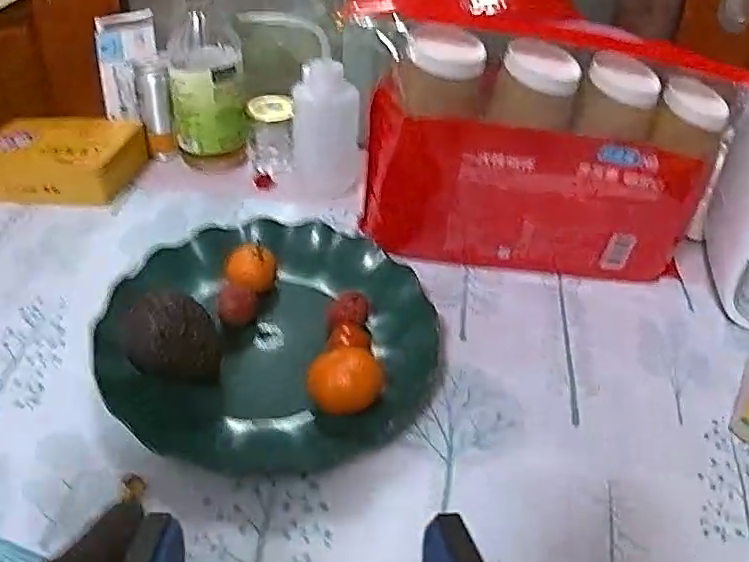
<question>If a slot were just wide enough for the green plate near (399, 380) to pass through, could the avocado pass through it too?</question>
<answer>yes</answer>
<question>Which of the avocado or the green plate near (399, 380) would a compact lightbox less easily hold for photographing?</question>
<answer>the green plate</answer>
